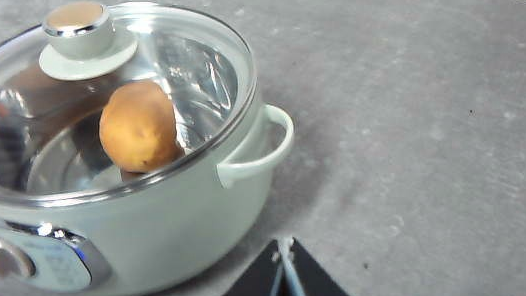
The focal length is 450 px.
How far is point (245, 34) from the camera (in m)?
0.65
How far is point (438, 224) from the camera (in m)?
0.41
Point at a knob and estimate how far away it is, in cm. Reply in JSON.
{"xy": [6, 259], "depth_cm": 29.8}
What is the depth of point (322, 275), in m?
0.10
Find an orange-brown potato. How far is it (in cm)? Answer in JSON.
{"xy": [137, 132], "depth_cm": 36.9}
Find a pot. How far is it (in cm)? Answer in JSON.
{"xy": [68, 224], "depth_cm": 28.0}
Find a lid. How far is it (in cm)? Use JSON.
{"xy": [30, 150], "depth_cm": 39.1}
